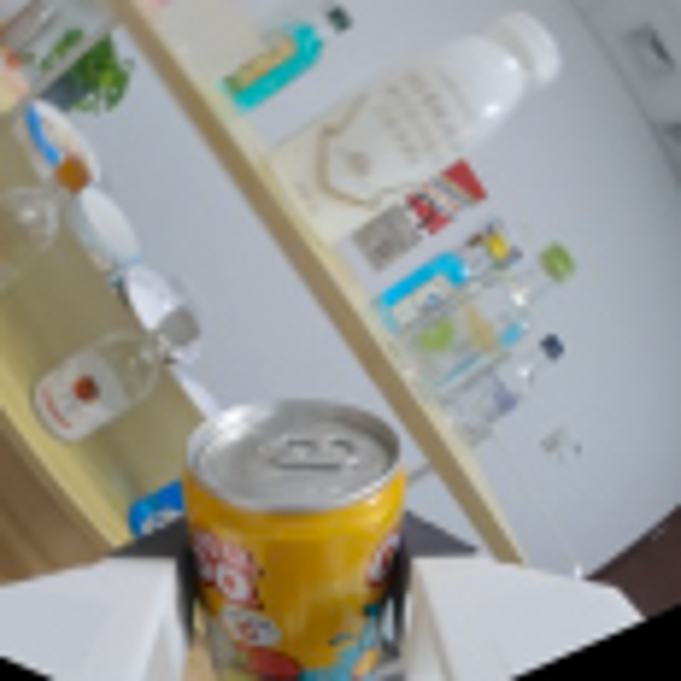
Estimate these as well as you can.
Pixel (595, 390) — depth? Close to 221.4 centimeters.
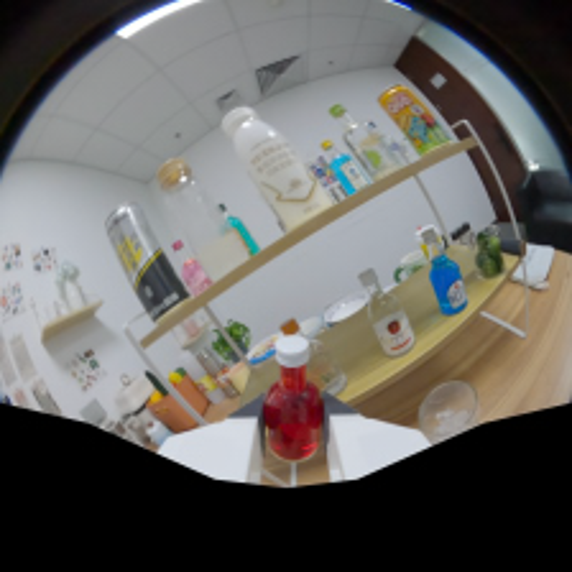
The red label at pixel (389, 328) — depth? Close to 20.2 centimeters.
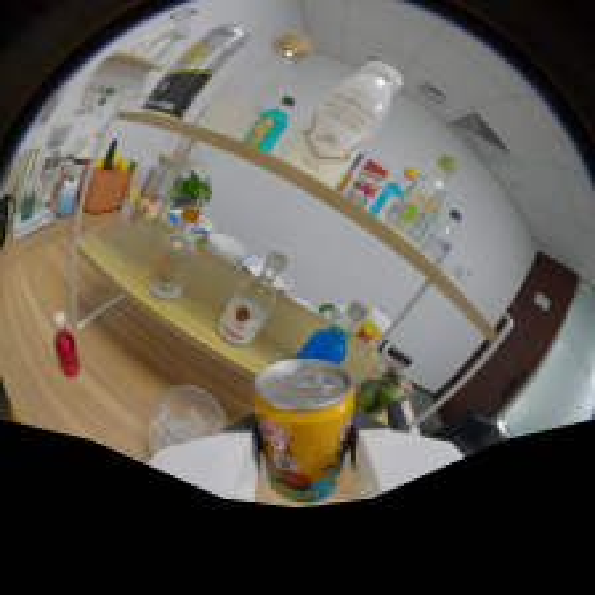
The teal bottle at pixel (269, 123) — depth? Close to 22.5 centimeters.
